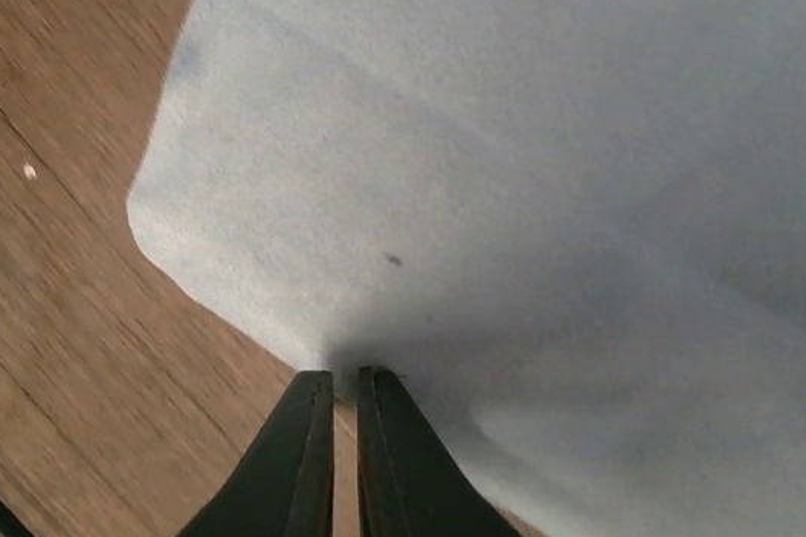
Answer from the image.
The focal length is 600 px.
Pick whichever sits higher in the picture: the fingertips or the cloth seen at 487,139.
the cloth seen at 487,139
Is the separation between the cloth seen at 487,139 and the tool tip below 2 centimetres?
no
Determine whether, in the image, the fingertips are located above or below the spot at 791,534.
above
